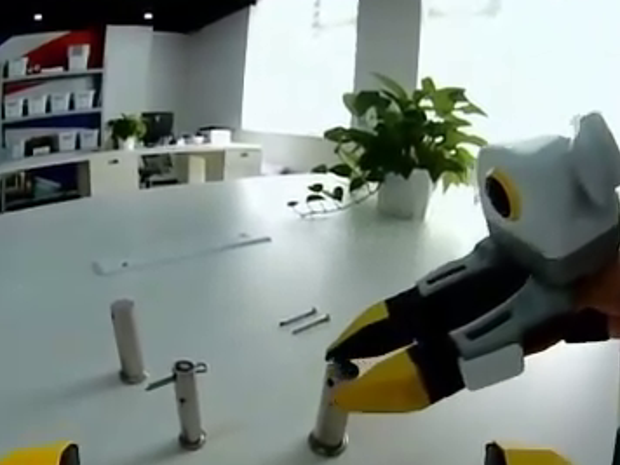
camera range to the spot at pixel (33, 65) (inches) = 142.6
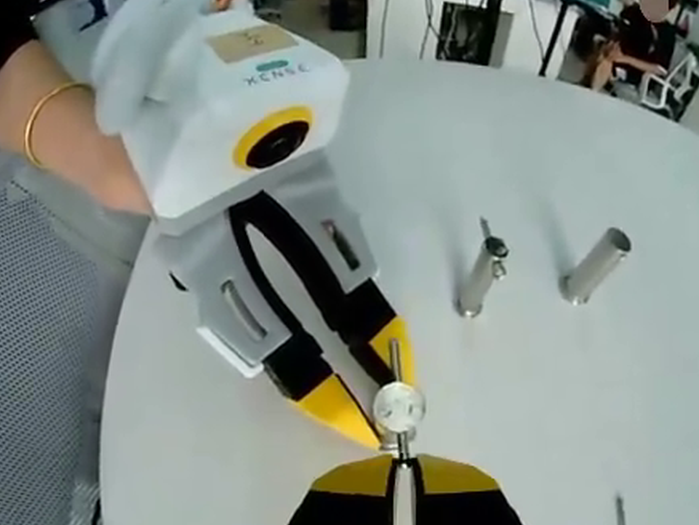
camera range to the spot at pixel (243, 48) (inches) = 3.1
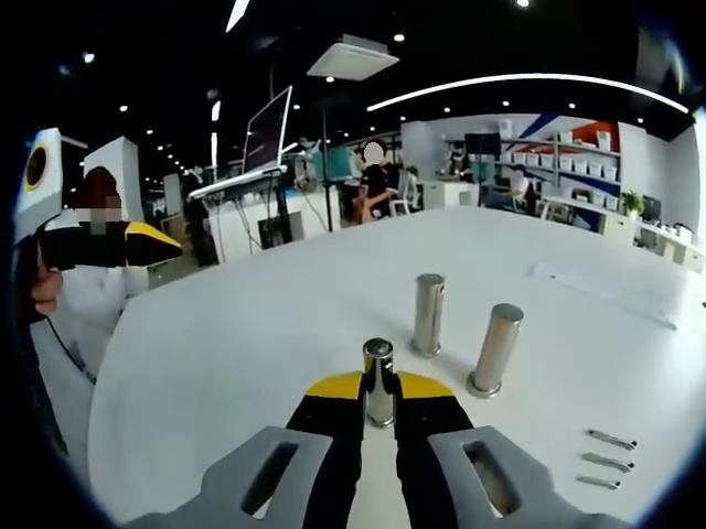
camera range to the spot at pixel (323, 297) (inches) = 10.7
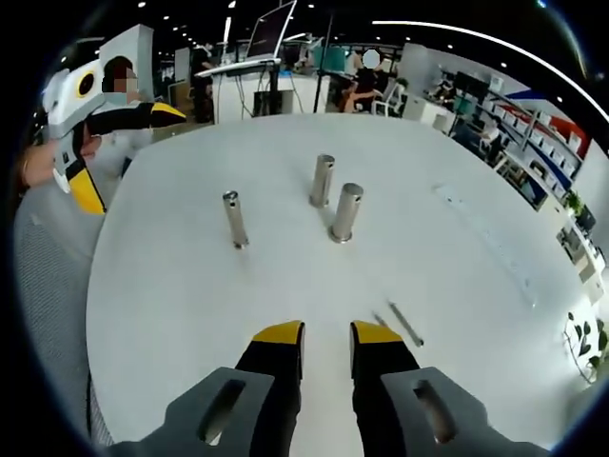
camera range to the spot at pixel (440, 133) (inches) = 27.9
